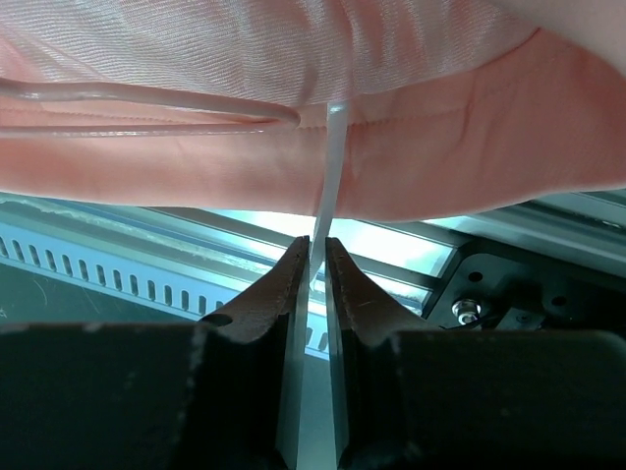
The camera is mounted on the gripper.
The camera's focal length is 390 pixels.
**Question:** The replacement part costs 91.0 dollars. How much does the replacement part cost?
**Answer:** 91.0 dollars

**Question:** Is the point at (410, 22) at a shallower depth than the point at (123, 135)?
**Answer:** yep

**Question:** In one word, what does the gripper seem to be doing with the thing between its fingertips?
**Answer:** Gripping

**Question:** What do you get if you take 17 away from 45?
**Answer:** 28

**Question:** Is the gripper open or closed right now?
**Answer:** Nearly closed

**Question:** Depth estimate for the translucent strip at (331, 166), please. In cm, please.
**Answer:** About 15 cm from the camera.

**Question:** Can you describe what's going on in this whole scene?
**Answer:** A dark two-fingered gripper reaches in from the bottom of the view, its tips close together around a thin, pale strip. Above it is soft pink fabric with a textured panel and a cord-like strand. Behind are metal rails, a pale slotted strip and a dark plate with a shiny fastener.

